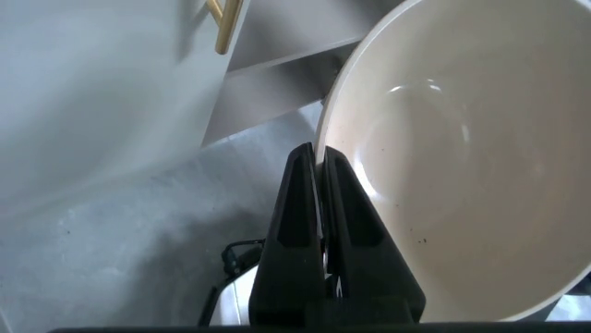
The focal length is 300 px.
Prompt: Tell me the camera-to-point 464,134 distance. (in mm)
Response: 169 mm, roughly.

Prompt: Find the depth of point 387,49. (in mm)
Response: About 133 mm from the camera.

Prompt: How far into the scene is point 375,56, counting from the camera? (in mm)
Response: Looks like 131 mm.

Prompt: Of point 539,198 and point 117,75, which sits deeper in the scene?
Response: point 117,75

